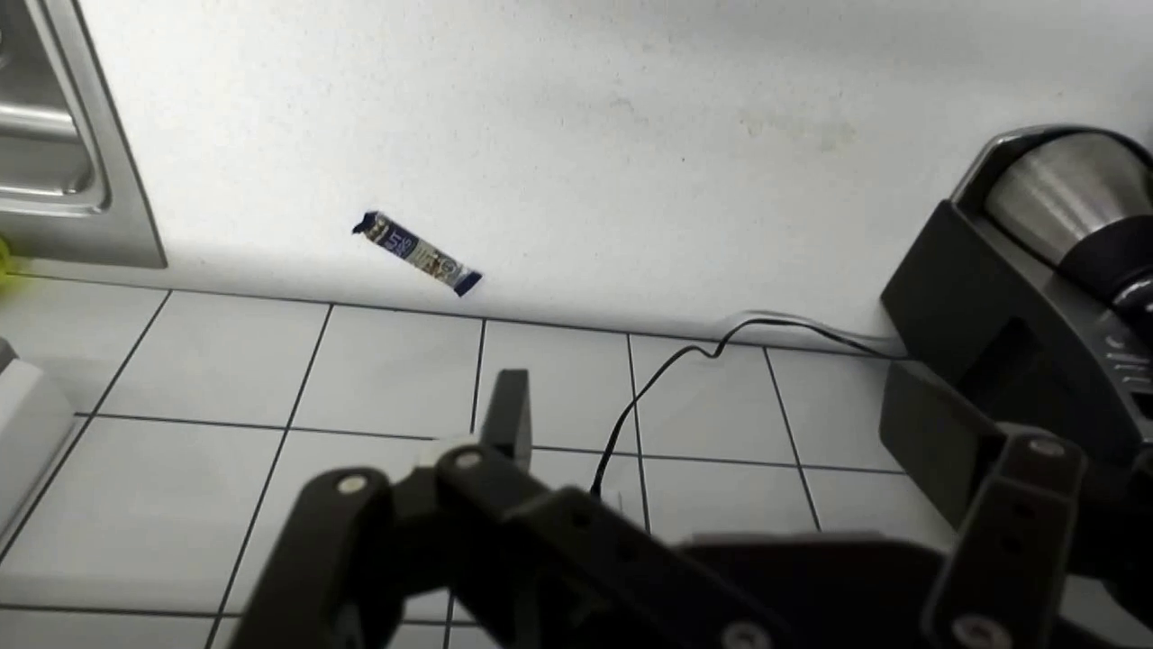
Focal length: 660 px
What's the depth to the smooth white tiles at x=386, y=373?
~809 millimetres.
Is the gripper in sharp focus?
No, the gripper in the foreground looks somewhat blurry.
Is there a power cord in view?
Yes, a thin black cord runs across the tiles.
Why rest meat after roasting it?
Resting lets the juices settle so the meat stays moist when cut.
Tell me if the smooth white tiles at x=386, y=373 would slide into a 500 millimetres opening without touching the sides. Reply YES or NO.
YES.
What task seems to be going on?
Reaching for a snack bar
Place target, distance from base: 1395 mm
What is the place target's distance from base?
The place target's distance from base is 1395 mm.
